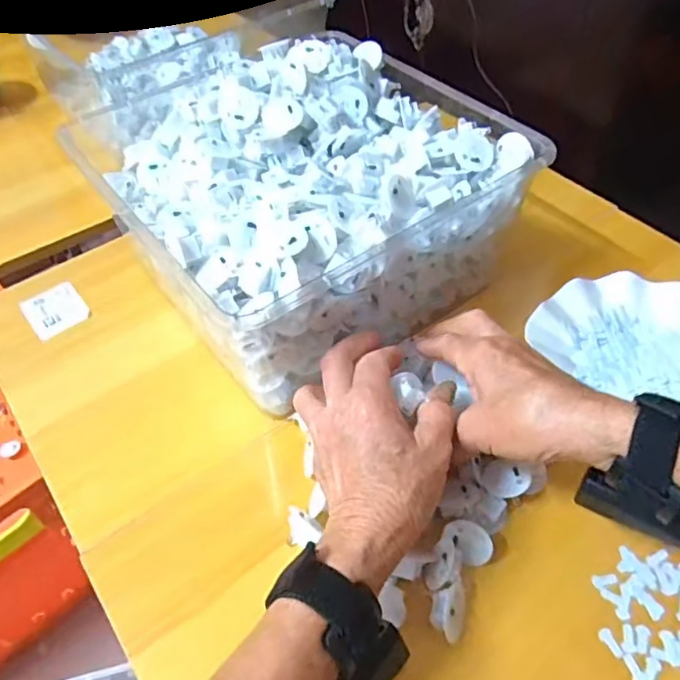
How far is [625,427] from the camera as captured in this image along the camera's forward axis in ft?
0.966

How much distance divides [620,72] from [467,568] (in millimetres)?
1165

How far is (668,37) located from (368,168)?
3.332 feet

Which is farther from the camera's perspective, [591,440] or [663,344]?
[663,344]

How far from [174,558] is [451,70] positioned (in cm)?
75.1

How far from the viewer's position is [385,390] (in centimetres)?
35.7

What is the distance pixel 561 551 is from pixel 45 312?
0.483m

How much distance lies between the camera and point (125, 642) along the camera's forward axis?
0.364m

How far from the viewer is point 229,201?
17.06 inches

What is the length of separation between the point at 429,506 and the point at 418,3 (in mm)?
747

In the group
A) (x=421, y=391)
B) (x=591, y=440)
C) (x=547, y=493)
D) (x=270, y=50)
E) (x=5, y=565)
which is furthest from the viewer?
(x=5, y=565)

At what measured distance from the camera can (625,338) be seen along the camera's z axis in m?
0.507

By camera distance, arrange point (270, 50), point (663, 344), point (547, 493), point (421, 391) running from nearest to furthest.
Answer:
1. point (421, 391)
2. point (547, 493)
3. point (663, 344)
4. point (270, 50)

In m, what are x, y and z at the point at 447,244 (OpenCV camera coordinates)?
(0.081, -0.072, 0.444)

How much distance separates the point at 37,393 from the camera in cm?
49.5

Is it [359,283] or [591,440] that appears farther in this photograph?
[359,283]

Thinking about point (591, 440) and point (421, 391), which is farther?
point (421, 391)

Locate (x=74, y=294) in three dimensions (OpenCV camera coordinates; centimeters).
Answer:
(-25.7, -4.4, 57.1)

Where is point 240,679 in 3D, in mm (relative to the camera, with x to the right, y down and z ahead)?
(-44, 148, 258)

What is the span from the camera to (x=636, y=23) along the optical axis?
1123mm

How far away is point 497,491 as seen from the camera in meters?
0.410

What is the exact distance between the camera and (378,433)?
336 mm

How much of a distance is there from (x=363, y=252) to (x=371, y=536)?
0.592ft
